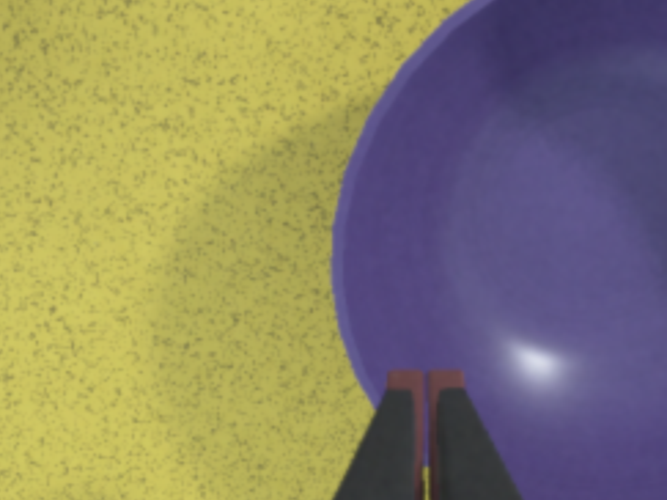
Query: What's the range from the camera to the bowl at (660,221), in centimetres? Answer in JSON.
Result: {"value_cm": 20}
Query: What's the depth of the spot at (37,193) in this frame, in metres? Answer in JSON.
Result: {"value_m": 0.23}
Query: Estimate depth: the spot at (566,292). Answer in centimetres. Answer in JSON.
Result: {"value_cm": 22}
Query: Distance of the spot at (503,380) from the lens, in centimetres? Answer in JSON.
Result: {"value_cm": 21}
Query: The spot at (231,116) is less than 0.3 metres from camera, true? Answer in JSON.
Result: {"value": true}
